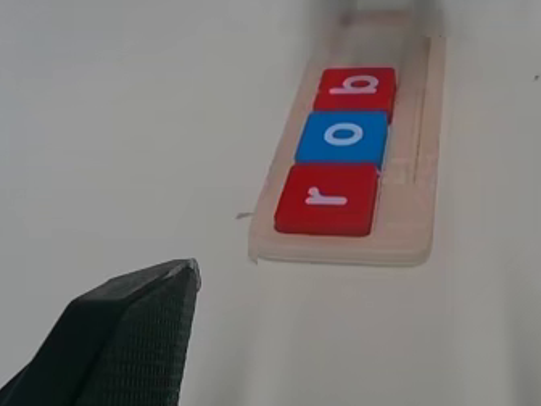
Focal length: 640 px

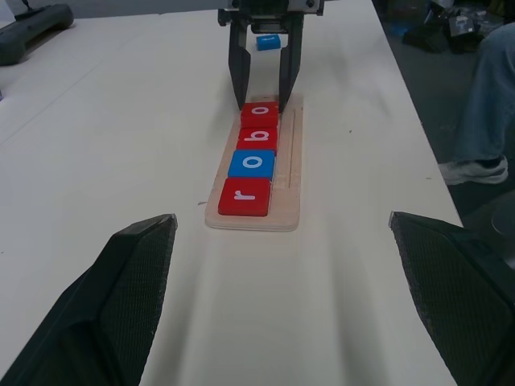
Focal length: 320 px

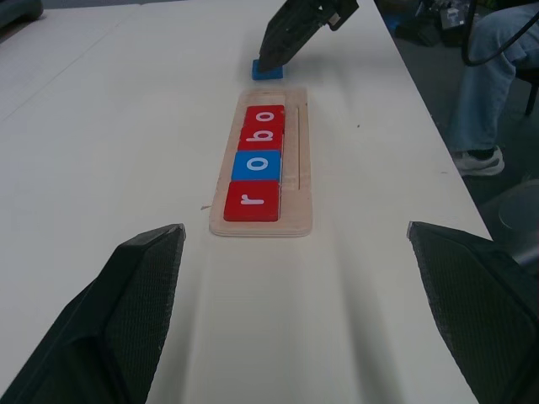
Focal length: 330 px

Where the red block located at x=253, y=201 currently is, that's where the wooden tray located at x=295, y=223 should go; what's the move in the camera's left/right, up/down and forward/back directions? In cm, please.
Left by 2.4 centimetres / up by 1.2 centimetres / forward by 0.7 centimetres

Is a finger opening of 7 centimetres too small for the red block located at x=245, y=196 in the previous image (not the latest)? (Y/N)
N

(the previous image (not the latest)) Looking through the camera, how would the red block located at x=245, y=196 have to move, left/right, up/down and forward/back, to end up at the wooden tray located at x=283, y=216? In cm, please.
Right by 2.3 centimetres / down by 1.2 centimetres / back by 0.9 centimetres

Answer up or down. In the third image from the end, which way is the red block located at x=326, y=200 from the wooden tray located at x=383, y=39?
Down

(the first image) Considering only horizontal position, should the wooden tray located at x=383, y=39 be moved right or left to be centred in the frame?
Left

